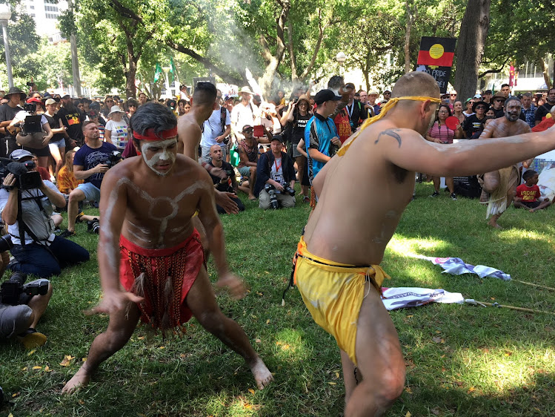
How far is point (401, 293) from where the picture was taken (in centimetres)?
459

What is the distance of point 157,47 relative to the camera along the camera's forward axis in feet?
75.3

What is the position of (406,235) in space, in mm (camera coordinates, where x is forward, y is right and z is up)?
(6831, 1844, -387)

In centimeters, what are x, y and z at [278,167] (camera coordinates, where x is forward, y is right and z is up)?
(941, 3, 81)

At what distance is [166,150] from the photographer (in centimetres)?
287

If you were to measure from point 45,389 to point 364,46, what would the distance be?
32.8 meters

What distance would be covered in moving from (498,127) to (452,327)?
5.08 metres

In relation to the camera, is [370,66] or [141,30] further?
[370,66]

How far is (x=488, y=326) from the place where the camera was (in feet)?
13.4

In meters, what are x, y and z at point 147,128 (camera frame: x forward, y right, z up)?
(2.82, -0.77, 0.47)

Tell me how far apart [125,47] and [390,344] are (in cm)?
2260

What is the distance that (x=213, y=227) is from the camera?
3.18 meters

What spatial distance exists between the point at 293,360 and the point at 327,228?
1.67 m

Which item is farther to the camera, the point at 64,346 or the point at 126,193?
the point at 64,346

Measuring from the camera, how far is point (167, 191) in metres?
3.00

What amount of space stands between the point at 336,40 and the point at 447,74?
21229 millimetres

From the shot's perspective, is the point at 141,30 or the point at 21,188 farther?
the point at 141,30

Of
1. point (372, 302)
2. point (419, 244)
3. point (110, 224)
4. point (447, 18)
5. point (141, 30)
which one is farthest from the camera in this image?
point (447, 18)

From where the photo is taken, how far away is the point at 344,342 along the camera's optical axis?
90.0 inches

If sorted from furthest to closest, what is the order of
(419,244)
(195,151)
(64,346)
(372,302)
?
1. (419,244)
2. (195,151)
3. (64,346)
4. (372,302)

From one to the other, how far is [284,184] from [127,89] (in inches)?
609

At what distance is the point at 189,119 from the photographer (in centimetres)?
477

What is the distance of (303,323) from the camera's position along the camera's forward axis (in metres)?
4.18
